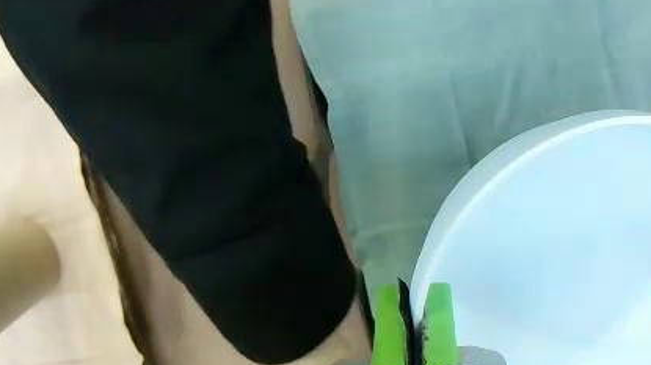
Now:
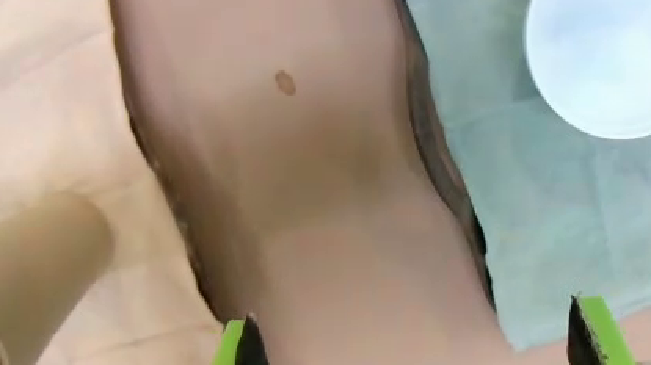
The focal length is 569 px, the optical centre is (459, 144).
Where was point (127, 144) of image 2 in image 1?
[79, 188]
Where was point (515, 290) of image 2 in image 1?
out of view
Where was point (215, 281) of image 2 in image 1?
[142, 322]
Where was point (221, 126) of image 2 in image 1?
hidden
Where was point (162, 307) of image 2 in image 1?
[95, 336]
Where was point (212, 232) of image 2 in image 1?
[144, 279]
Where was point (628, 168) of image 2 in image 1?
hidden
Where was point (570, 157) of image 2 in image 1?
hidden
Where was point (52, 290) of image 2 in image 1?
out of view
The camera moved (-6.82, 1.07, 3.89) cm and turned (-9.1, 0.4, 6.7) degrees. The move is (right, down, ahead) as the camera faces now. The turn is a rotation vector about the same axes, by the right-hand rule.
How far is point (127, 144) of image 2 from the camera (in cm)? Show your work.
Same point in image 1: (79, 188)
Lens distortion: too large to triangulate
Estimated depth ≈ 31.5 cm
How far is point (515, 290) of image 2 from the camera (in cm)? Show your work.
Same point in image 1: out of view, so can't triangulate
Estimated depth ≈ 36.4 cm
